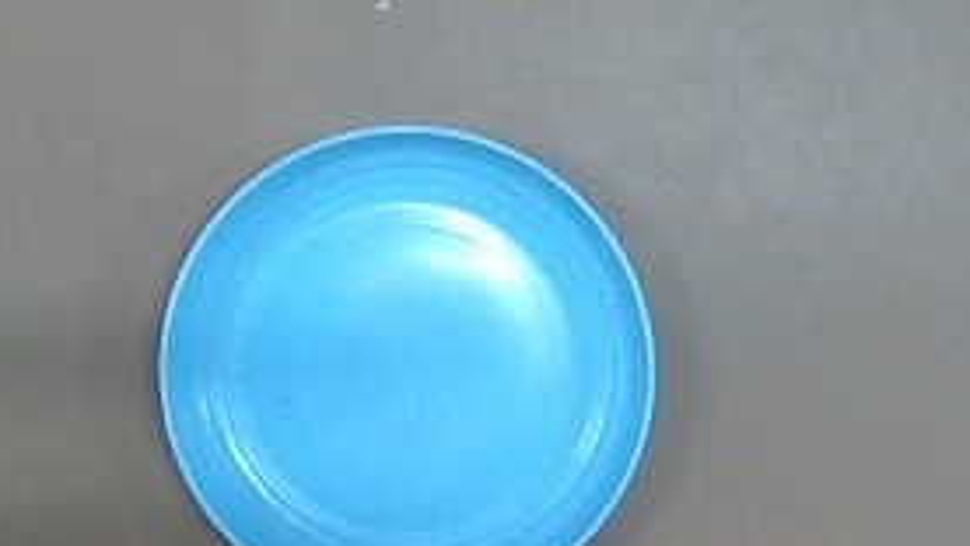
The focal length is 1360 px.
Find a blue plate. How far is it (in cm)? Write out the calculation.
Location: (407, 334)
Edge pixels: (162, 371), (653, 371)
Apparent span = 653 − 162 = 491 px
Physical span ≈ 19.7 cm
Distance from the camera = focal length × physical span / apparent span = 1360 × 19.7 / 491 = 54.6 cm
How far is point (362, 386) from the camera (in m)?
0.557
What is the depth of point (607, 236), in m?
0.547
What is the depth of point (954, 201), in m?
0.570
